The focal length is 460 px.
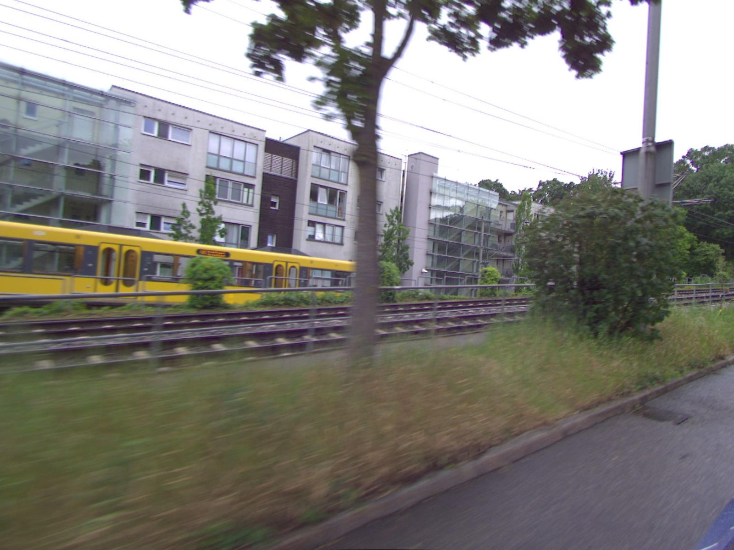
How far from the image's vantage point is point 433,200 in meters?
41.0

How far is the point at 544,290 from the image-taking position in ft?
24.4

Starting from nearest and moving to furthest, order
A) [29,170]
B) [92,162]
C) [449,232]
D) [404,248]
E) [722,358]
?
[722,358] → [29,170] → [92,162] → [404,248] → [449,232]

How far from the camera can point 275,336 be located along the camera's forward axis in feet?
31.5

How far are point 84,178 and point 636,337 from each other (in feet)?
99.6

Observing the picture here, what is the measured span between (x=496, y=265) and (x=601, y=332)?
656 inches

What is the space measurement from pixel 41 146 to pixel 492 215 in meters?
37.0

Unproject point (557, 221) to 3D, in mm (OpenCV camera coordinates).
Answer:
(2762, -744, 6499)

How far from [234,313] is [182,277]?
240 cm

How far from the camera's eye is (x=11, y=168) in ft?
84.0

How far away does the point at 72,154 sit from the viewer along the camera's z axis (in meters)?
27.3

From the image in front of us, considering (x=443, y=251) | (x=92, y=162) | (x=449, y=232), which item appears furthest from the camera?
(x=443, y=251)

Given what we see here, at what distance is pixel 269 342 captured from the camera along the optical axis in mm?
9074

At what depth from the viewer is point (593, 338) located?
599cm

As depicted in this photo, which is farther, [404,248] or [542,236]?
[404,248]

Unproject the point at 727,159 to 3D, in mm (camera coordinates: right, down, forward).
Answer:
(59451, -18410, 72789)

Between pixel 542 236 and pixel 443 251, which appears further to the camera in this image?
pixel 443 251

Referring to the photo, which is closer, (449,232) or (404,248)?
(404,248)

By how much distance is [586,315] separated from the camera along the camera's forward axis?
22.0 ft

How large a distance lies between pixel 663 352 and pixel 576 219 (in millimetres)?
2346

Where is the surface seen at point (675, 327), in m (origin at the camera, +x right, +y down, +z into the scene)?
(5.08, 0.82, 7.32)

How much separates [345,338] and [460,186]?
129 ft

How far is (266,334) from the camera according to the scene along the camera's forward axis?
31.2 ft
